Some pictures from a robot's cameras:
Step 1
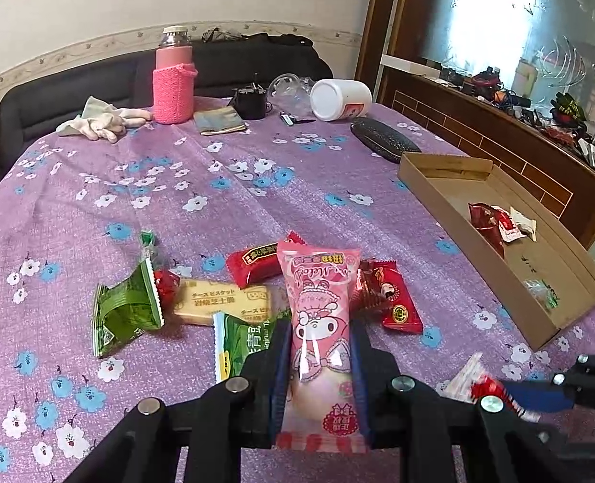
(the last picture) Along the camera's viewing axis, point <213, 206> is 0.291 meters out.
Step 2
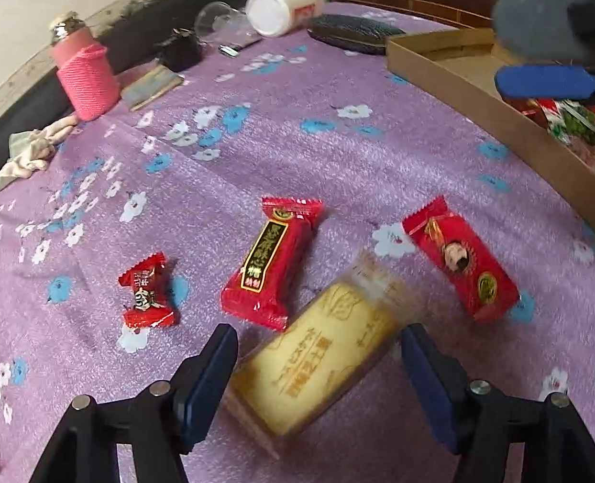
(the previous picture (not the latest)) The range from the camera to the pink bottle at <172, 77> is 0.425 meters.
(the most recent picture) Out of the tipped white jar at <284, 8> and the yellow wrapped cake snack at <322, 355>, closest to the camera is the yellow wrapped cake snack.
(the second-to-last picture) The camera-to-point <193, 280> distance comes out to 0.207 meters.
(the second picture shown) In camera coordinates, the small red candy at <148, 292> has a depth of 0.135 meters.
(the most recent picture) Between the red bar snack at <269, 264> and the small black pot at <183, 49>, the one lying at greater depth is the small black pot.
